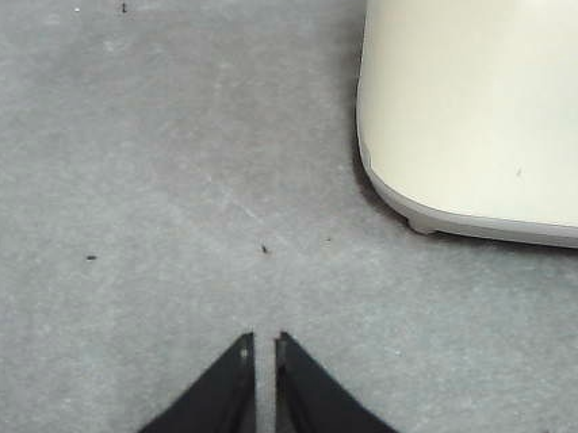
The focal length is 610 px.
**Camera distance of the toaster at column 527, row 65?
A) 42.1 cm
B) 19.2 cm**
B

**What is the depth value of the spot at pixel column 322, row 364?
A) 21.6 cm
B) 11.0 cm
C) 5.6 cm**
A

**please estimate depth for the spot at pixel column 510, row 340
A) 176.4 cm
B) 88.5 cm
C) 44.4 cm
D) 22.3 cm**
D

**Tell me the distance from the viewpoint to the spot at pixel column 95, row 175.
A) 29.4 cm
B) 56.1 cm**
A

